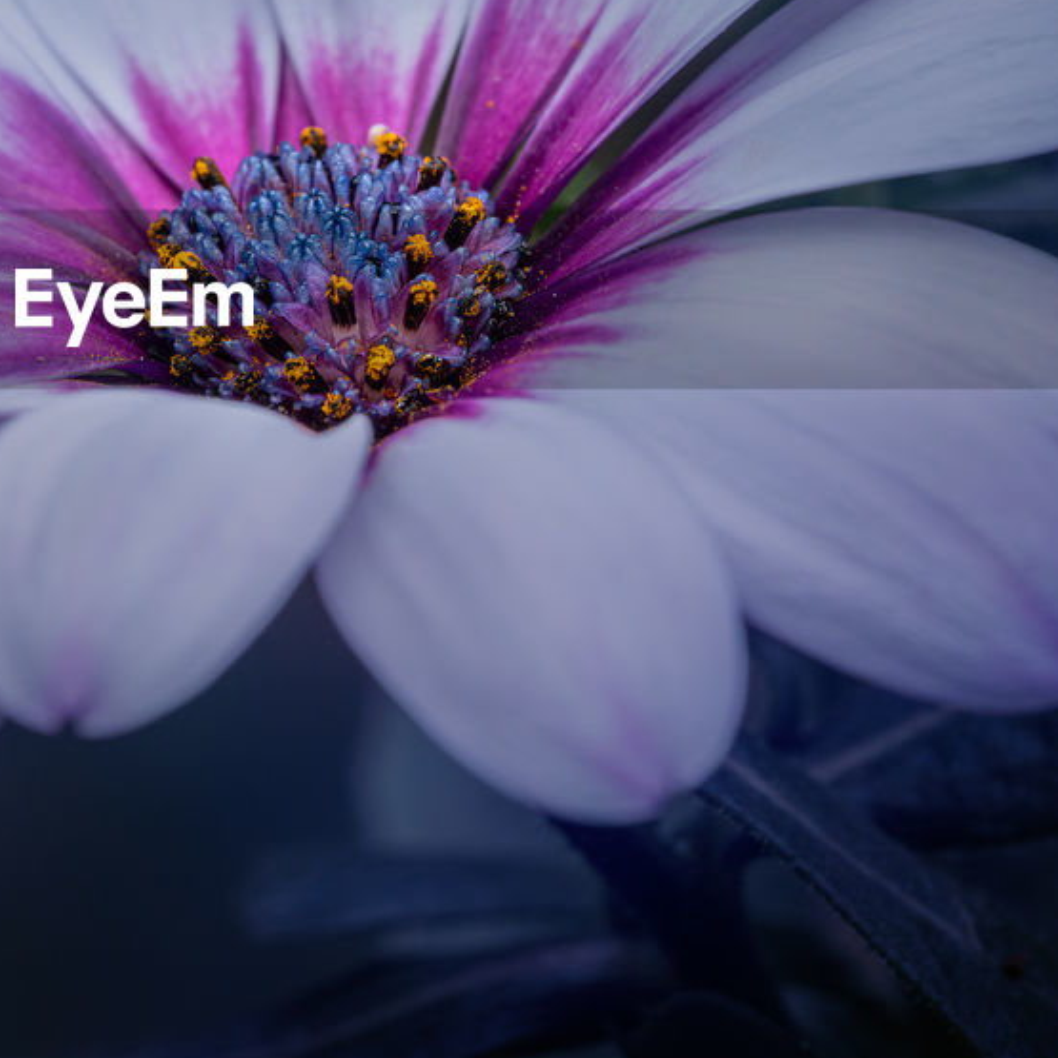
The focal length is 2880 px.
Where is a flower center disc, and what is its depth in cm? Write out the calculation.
Position in the image: (338, 277)
Opposite edges: (142, 267), (523, 286)
Apparent size = √((523 − 142)² + (286 − 267)²) = 381 px
Real size ≈ 1.4 cm
Distance from the camera = focal length × real size ÷ apparent size = 2880 × 1.4 ÷ 381 = 10.6 cm
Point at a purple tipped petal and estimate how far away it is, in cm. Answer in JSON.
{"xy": [982, 48], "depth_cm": 8.2}
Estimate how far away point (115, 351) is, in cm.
10.1
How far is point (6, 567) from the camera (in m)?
0.074
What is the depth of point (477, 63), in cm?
10.9
